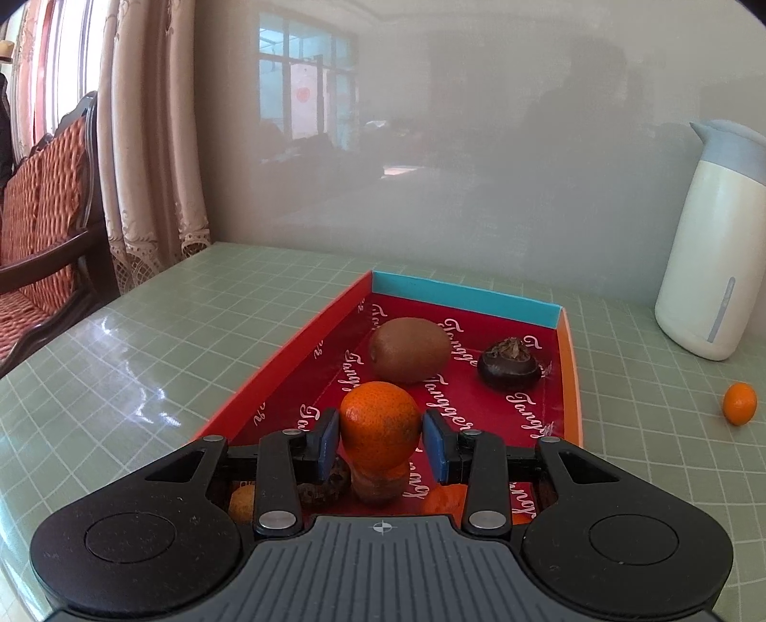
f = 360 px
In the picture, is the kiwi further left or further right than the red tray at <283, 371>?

right

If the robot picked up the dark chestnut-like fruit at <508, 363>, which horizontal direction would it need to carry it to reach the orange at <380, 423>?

left

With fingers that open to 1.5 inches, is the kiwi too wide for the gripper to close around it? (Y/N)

Y

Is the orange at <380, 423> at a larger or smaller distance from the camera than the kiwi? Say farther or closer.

closer

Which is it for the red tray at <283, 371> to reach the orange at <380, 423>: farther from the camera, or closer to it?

closer

